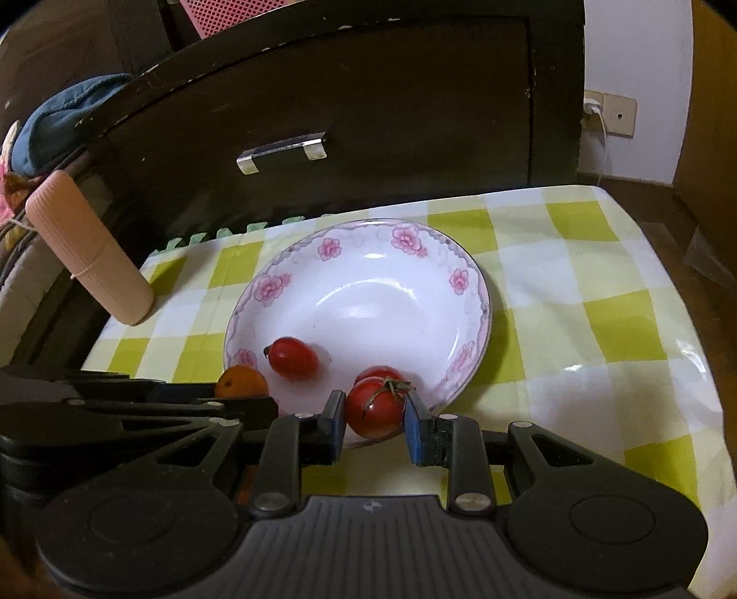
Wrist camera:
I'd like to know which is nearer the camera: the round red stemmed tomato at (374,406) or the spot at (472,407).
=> round red stemmed tomato at (374,406)
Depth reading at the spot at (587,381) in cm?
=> 18.1
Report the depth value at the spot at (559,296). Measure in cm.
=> 22.3
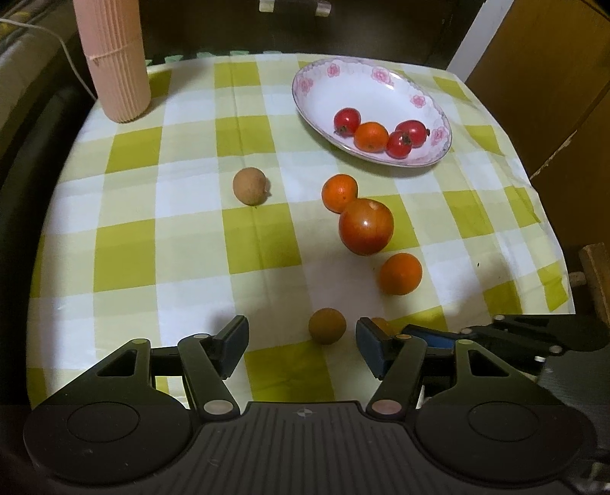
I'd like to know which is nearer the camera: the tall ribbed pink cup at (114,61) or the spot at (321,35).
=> tall ribbed pink cup at (114,61)
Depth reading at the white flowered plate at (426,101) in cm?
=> 29.2
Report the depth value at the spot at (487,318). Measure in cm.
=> 22.9
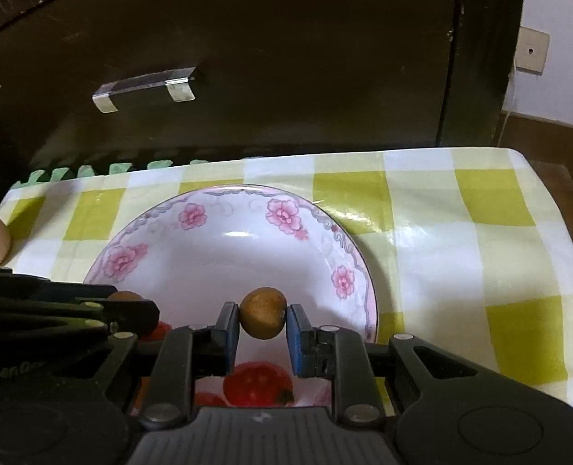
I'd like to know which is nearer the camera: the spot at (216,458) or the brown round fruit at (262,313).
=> spot at (216,458)
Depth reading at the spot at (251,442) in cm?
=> 4.9
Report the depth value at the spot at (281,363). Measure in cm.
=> 17.8
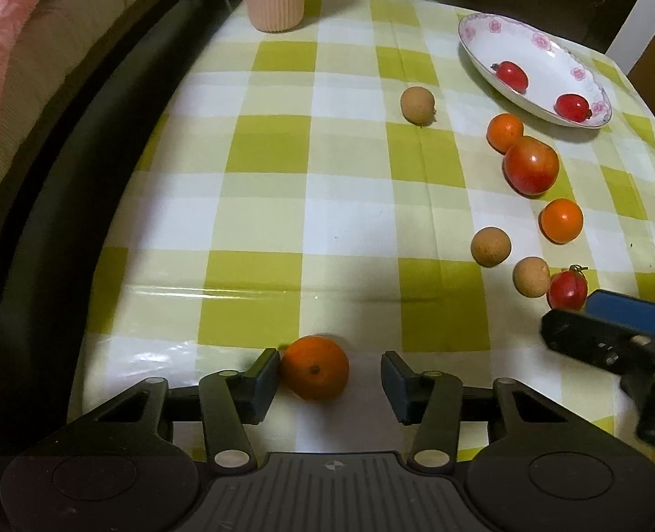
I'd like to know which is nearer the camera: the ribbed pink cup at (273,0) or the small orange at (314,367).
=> small orange
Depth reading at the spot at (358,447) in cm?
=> 15.7
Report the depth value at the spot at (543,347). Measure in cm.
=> 18.1
